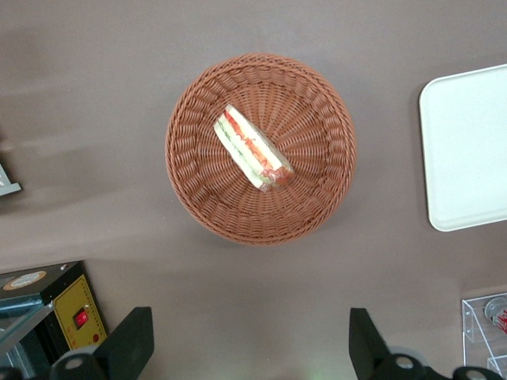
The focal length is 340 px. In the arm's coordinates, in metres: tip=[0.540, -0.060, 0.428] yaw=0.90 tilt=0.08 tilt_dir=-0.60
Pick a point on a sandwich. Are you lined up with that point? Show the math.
Sandwich: pixel (252, 150)
Where the gripper would land: (267, 191)
Offset right in the image ≈ -0.020 m
Offset up in the image ≈ 0.053 m
Image right, in the arm's axes = (cos(yaw), sin(yaw)) = (cos(0.90), sin(0.90)) = (0.622, 0.783)
Image up, in the arm's axes = (-sin(yaw), cos(yaw)) = (-0.783, 0.622)
Move = offset right · image right + offset up · image up = -0.020 · (0.622, 0.783) + 0.053 · (-0.783, 0.622) = (-0.054, 0.017) m
Target = tip + move = (0.540, -0.060) + (-0.054, 0.017) = (0.486, -0.043) m
Length of the move = √((-0.054)² + 0.017²) = 0.057 m
Lined up (within 0.02 m)? 0.057 ≥ 0.02, so no
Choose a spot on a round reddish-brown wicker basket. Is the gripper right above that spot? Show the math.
Round reddish-brown wicker basket: pixel (199, 176)
Where the gripper would land: (267, 191)
Offset right in the image ≈ -0.116 m
Offset up in the image ≈ 0.005 m
Image right, in the arm's axes = (cos(yaw), sin(yaw)) = (cos(0.90), sin(0.90)) = (0.622, 0.783)
Image up, in the arm's axes = (-sin(yaw), cos(yaw)) = (-0.783, 0.622)
Move = offset right · image right + offset up · image up = -0.116 · (0.622, 0.783) + 0.005 · (-0.783, 0.622) = (-0.076, -0.088) m
Target = tip + move = (0.540, -0.060) + (-0.076, -0.088) = (0.464, -0.148) m
Length of the move = √((-0.076)² + (-0.088)²) = 0.116 m
Lined up (within 0.02 m)? 0.116 ≥ 0.02, so no
